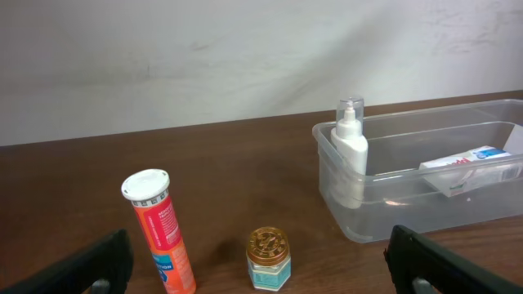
- Would cropping away the left half of the photo leave the part of the toothpaste box at (454, 182) in it?
= yes
- Of right or left, which half of the picture lacks the part of the toothpaste box at (454, 182)?
= left
- Which side of the image, right or left, is nearer to the white cap at (145, 184)?
= left
